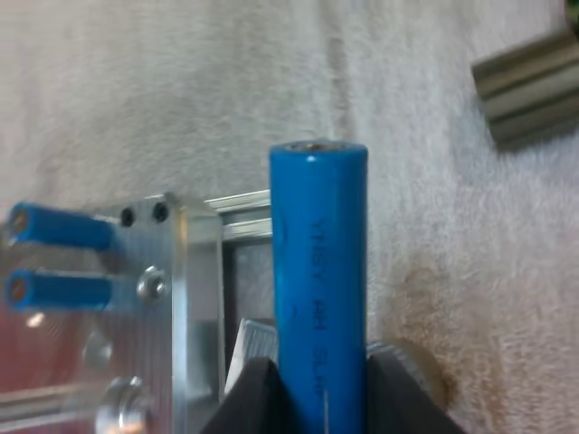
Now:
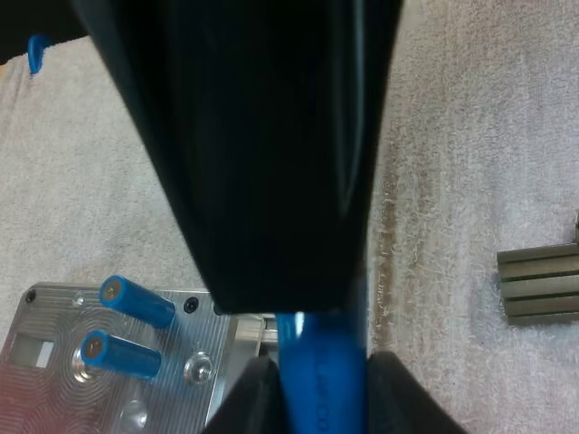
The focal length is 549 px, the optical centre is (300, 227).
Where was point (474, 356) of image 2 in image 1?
[464, 201]
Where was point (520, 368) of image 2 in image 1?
[521, 201]
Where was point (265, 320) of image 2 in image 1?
[222, 215]
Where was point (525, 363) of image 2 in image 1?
[525, 194]
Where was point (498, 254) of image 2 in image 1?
[474, 68]
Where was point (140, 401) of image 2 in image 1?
[99, 333]
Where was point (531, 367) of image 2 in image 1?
[534, 196]
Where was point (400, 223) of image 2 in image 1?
[352, 62]
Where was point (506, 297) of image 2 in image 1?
[491, 118]
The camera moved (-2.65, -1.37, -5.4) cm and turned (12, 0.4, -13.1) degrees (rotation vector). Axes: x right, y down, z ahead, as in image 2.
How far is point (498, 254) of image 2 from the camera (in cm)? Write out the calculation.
Match in image 1: (474, 68)
Lens distortion: small
With the camera's turn undone = (474, 68) rotated by (-12, -0.4, 13.1) degrees = (482, 228)
Disparity in y = 228 - 254 = -26 px
Pixels from centre = 228 - 227 = 1 px
Depth = (focal length * move down - pixels from centre * move ahead) / disparity = (549 * (-1.37) - 1 * (-5.4)) / (-26) = (-752.13 - (-5.4)) / (-26) = -746.73 / (-26) = 28.7 cm
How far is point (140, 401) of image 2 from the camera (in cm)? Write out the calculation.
Match in image 1: (99, 333)
Lens distortion: small
With the camera's turn undone = (99, 333) rotated by (-12, -0.4, 13.1) degrees = (50, 405)
Disparity in x = 50 - 140 = -90 px
Pixels from centre = 50 - 300 = -250 px
Depth = (focal length * move right - pixels from centre * move ahead) / disparity = (549 * (-2.65) - (-250) * (-5.4)) / (-90) = (-1454.85 - 1350) / (-90) = -2804.85 / (-90) = 31.2 cm
